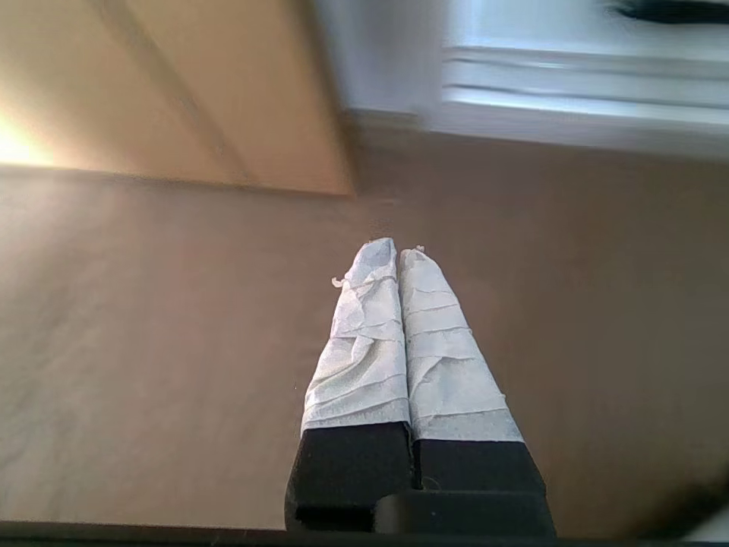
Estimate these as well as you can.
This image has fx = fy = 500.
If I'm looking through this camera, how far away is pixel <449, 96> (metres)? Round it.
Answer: roughly 0.70 m
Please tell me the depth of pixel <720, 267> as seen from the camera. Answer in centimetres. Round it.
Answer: roughly 67 cm
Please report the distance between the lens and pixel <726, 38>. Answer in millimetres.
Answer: roughly 657 mm
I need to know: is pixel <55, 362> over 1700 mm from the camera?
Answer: no
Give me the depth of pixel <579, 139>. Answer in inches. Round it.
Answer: roughly 28 in
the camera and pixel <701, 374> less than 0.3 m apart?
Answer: no
